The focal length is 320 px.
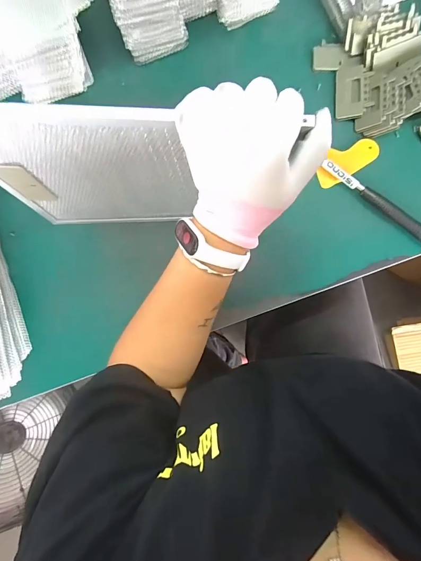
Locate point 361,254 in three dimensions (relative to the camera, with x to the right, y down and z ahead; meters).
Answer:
(0.236, -0.040, 0.508)

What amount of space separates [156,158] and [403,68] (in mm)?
424

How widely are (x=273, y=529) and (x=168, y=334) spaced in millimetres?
180

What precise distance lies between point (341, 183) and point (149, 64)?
0.38 meters

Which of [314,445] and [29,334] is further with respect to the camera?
[29,334]

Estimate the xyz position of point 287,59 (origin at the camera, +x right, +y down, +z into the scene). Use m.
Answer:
(0.128, -0.366, 0.538)

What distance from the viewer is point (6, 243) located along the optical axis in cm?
51.3

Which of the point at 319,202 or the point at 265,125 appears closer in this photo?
the point at 265,125

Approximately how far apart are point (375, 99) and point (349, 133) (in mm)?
58

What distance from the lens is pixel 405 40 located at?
19.53 inches

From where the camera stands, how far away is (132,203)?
43.5 cm

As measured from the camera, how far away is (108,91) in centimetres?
54.7

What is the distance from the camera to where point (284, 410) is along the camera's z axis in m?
0.27

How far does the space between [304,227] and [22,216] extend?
45.8 centimetres

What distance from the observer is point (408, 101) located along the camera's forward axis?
0.48m

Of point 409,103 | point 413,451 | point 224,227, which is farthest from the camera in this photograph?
point 409,103

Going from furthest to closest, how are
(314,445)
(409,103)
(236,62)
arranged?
1. (236,62)
2. (409,103)
3. (314,445)

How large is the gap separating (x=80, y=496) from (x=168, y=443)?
7.3 centimetres

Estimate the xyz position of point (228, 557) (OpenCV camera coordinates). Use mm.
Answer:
(10, 160, 188)

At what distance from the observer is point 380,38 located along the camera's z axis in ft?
1.62

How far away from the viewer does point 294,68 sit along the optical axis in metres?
0.54

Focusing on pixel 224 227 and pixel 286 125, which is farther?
pixel 224 227

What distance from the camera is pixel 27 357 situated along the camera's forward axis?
0.48 metres
